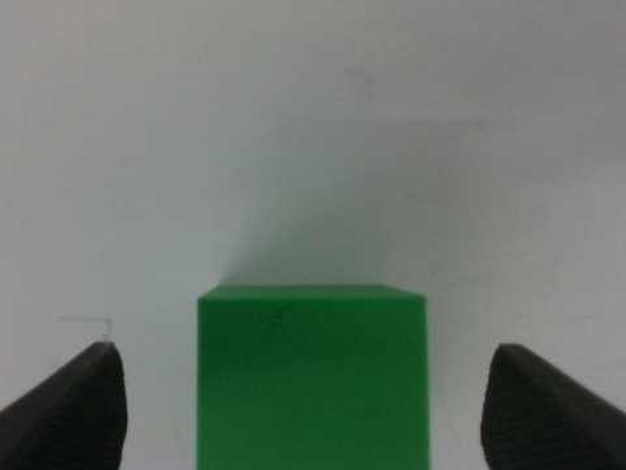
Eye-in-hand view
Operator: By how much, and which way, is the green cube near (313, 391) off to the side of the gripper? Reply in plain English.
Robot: Estimate: 0.003 meters to the right.
